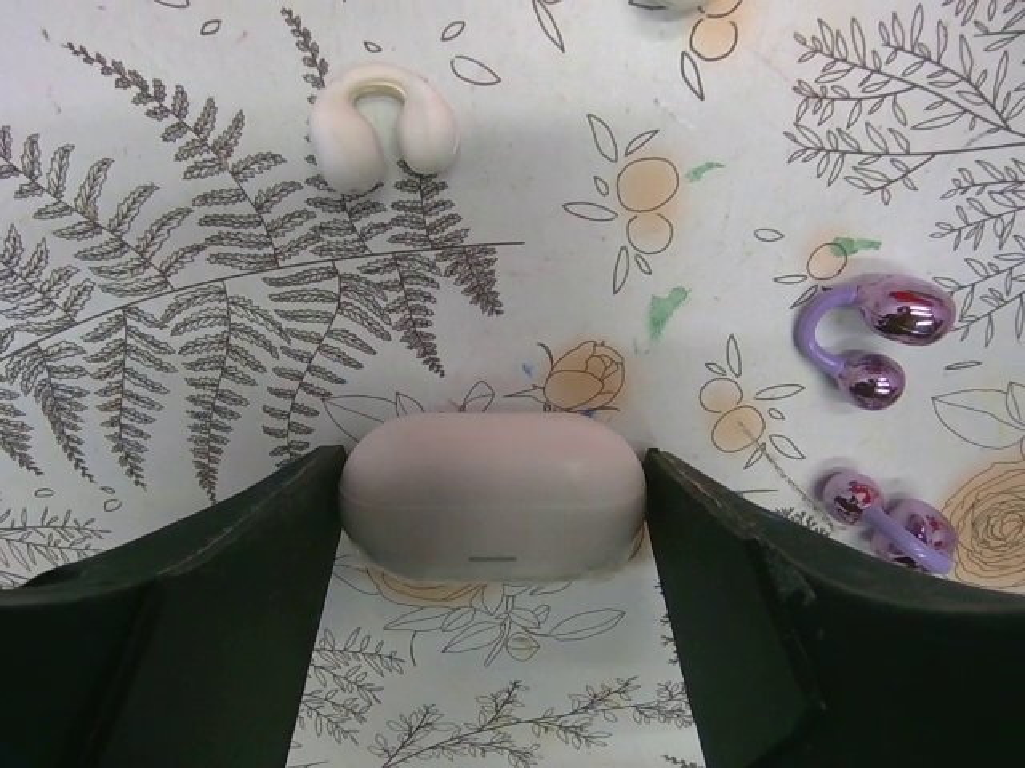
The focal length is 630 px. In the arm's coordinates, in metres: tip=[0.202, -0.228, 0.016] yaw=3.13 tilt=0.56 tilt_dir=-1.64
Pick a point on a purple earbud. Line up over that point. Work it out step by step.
Purple earbud: at (913, 535)
Spot straight below the gripper: (494, 465)
Error right in the picture ≈ 0.089 m
Error up in the picture ≈ -0.007 m
Picture right, in the arm's axes = (cos(yaw), sin(yaw)) = (cos(3.13), sin(3.13)) = (-1.000, 0.012)
Picture up, in the arm's axes = (-sin(yaw), cos(yaw)) = (-0.012, -1.000)
Move = error right * picture right + error up * picture up = 0.089 * (-1.000, 0.012) + (-0.007) * (-0.012, -1.000) = (-0.089, 0.008) m
Goal = tip + move = (0.202, -0.228) + (-0.089, 0.008) = (0.113, -0.220) m
Distance to move = sqrt((-0.089)^2 + 0.008^2) = 0.089 m
Lined up to begin with (within 0.02 m)? 0.089 >= 0.02, so no
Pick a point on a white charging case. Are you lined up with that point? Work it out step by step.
White charging case: at (450, 496)
Spot straight below the gripper: (494, 465)
Error right in the picture ≈ -0.009 m
Error up in the picture ≈ 0.002 m
Picture right, in the arm's axes = (cos(yaw), sin(yaw)) = (cos(3.13), sin(3.13)) = (-1.000, 0.012)
Picture up, in the arm's axes = (-sin(yaw), cos(yaw)) = (-0.012, -1.000)
Move = error right * picture right + error up * picture up = -0.009 * (-1.000, 0.012) + 0.002 * (-0.012, -1.000) = (0.009, -0.002) m
Goal = tip + move = (0.202, -0.228) + (0.009, -0.002) = (0.211, -0.230) m
Distance to move = sqrt(0.009^2 + (-0.002)^2) = 0.009 m
Lined up (within 0.02 m)? 0.009 < 0.02, so yes
